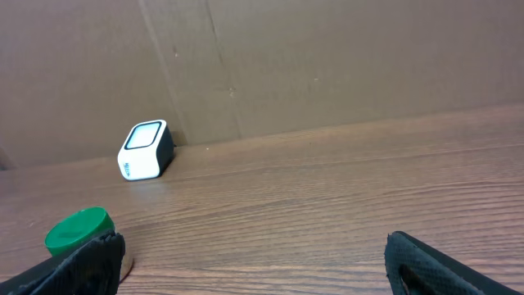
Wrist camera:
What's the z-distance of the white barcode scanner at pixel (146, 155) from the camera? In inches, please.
21.4 inches.
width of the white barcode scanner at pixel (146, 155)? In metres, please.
0.121 metres.
